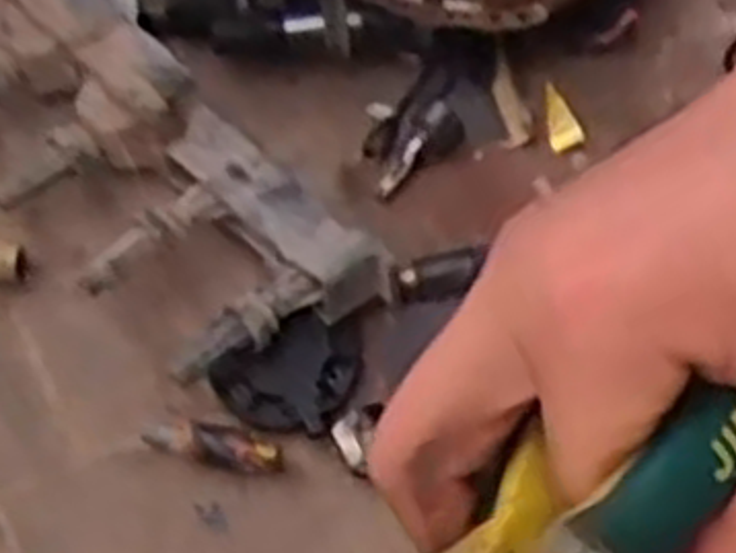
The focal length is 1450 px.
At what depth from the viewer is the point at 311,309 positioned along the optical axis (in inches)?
31.89

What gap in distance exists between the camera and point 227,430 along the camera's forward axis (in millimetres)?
791

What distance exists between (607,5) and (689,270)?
0.670m

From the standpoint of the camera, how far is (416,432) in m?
0.274

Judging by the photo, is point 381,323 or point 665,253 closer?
point 665,253

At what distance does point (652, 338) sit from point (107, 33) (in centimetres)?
67.2

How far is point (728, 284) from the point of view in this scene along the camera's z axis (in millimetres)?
256

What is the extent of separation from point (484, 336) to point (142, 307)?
0.583m

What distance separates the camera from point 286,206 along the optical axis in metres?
0.823

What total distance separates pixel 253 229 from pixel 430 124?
0.431 feet

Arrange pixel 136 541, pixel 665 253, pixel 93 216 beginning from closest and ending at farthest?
pixel 665 253 → pixel 136 541 → pixel 93 216

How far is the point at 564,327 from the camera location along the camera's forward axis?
0.839ft

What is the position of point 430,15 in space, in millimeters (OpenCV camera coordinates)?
(39, -158, 896)

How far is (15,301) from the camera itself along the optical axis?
2.775 ft

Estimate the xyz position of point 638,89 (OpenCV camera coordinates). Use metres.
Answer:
(0.168, -0.116, 0.902)

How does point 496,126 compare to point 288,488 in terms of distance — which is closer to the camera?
point 288,488

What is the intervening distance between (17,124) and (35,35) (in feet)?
0.206

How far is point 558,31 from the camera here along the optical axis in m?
0.903

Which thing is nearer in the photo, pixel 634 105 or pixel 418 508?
pixel 418 508

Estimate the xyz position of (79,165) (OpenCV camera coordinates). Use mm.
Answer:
(-166, -63, 861)

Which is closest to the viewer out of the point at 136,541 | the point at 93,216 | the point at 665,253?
the point at 665,253

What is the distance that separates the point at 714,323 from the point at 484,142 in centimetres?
67.3

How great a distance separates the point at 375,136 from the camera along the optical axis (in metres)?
0.888
